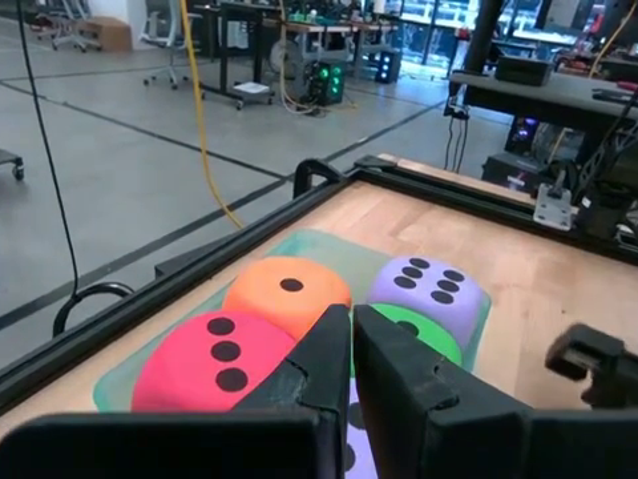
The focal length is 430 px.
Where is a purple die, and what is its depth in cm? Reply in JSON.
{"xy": [420, 285], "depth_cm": 32.9}
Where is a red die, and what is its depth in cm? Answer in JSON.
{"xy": [217, 357], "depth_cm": 24.7}
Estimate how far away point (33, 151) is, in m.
2.935
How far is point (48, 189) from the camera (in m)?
2.471
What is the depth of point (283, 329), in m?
0.280
